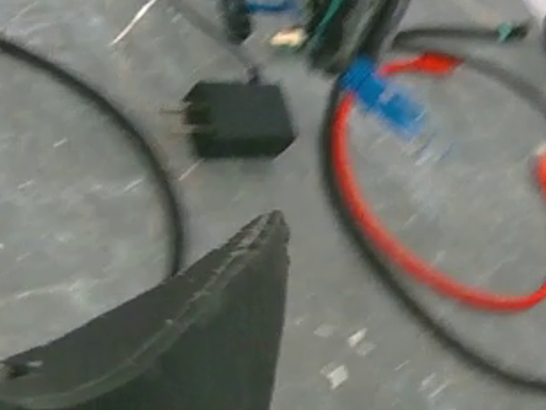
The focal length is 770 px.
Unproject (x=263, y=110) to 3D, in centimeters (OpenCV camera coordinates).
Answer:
(-0.4, -5.0, 41.3)

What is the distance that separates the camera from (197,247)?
0.38 m

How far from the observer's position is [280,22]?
0.50 metres

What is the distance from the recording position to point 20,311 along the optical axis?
1.072ft

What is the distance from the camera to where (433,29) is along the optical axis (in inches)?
22.58

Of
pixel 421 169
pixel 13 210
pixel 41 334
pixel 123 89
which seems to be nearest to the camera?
pixel 41 334

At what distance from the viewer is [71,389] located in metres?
0.07

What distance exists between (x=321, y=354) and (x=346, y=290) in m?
0.04

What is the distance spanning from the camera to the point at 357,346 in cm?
38.0

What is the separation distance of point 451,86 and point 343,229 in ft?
0.60

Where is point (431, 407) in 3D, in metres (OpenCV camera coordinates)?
(0.079, 0.099, 0.378)

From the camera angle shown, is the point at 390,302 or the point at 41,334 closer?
the point at 41,334

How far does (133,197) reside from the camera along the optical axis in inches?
14.88

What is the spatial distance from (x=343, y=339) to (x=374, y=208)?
0.296 feet

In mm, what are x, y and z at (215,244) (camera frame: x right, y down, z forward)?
(-25, 18, 381)

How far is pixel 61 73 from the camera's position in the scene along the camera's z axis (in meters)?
0.40

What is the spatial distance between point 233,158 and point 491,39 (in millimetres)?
299

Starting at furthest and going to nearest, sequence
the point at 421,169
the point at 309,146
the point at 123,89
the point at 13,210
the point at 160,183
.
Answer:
the point at 421,169 > the point at 309,146 > the point at 123,89 > the point at 160,183 > the point at 13,210

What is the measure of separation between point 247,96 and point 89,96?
77 millimetres

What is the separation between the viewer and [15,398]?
0.07 m

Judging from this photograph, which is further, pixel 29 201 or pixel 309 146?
pixel 309 146
